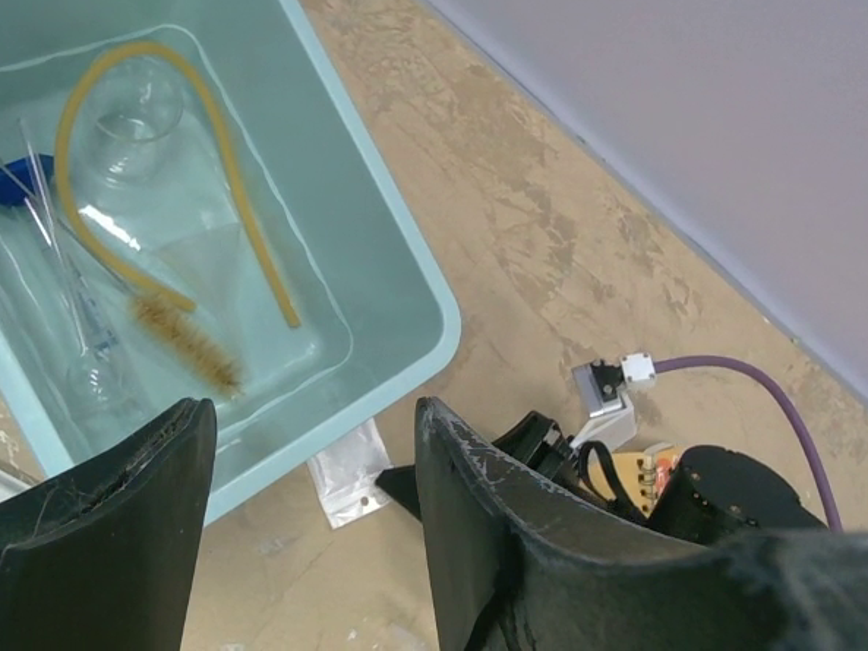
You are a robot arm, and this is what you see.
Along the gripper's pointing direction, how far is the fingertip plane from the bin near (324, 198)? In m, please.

0.228

